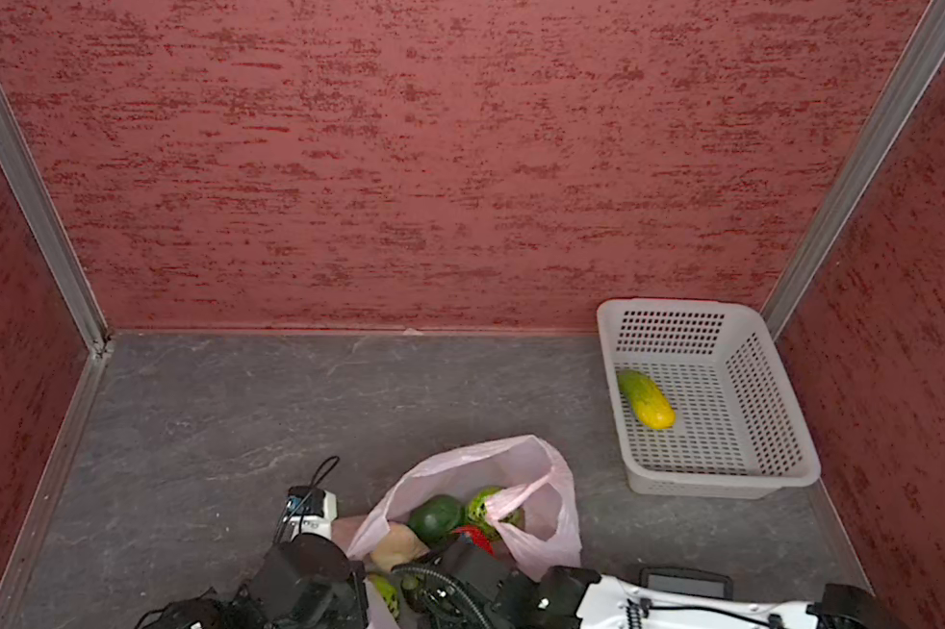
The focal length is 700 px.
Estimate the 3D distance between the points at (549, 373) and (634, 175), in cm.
34.2
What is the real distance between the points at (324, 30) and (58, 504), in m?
0.753
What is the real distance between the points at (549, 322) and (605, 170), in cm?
31.7
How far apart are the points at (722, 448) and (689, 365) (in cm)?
17.0
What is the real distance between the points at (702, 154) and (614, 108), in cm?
16.4
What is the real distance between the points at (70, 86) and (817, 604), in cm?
102.4
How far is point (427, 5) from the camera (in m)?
0.842
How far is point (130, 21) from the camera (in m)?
0.862
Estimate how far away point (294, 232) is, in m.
1.104
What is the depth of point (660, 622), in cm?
53.8
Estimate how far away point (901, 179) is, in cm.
94.6
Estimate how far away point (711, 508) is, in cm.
102.3
